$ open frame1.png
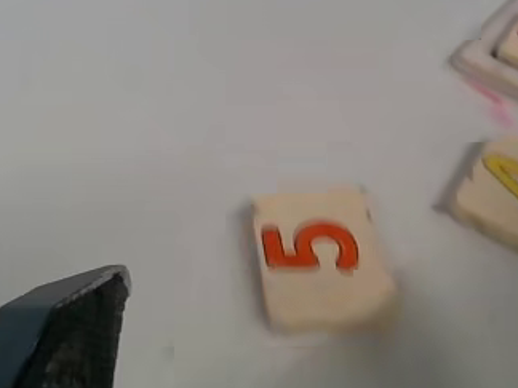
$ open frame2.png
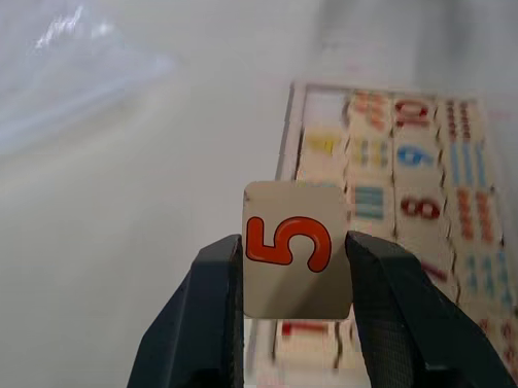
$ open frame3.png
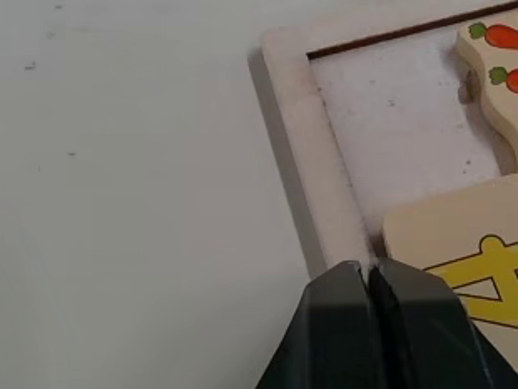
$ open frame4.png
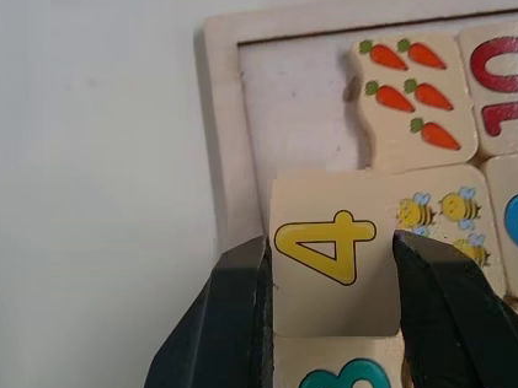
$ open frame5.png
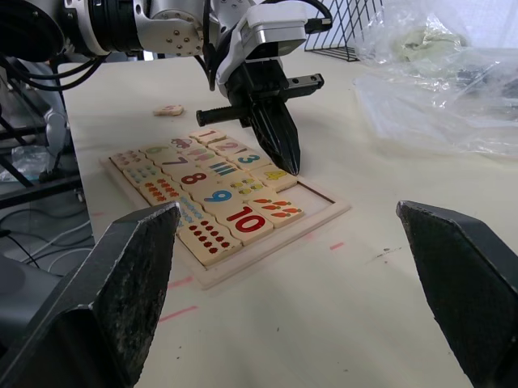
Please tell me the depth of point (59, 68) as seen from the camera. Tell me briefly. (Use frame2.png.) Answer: Around 28.9 centimetres.
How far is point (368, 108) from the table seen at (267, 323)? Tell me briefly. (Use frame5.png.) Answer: Roughly 33.5 centimetres in a straight line.
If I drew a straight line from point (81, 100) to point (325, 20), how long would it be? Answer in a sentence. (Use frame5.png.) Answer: It comes to 39.0 centimetres.
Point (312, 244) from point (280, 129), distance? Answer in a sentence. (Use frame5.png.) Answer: The distance is about 11.7 centimetres.
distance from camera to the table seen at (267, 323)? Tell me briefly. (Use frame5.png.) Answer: Roughly 15.6 centimetres.
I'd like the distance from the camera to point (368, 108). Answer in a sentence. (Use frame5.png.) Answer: Its depth is about 40.7 centimetres.
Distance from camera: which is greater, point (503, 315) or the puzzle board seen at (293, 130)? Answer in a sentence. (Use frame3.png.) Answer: The puzzle board seen at (293, 130) lies farther out.
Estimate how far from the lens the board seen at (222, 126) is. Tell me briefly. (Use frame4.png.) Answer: Roughly 12.7 centimetres.
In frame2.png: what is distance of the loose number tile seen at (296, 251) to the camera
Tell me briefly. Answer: Roughly 9.7 centimetres.
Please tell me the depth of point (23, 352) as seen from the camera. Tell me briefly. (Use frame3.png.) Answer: 11.3 centimetres or so.
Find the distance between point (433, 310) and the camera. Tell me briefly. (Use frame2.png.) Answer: Close to 6.6 centimetres.
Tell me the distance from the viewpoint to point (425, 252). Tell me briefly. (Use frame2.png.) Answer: 20.8 centimetres from the camera.
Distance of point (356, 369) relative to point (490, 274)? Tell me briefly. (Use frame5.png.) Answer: roughly 9.6 centimetres
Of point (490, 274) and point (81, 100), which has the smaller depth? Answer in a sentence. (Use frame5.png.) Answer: Point (490, 274) is nearer.
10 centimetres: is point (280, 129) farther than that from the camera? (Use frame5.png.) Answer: yes
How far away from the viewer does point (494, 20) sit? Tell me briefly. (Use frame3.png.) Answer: Maybe 12.9 centimetres.
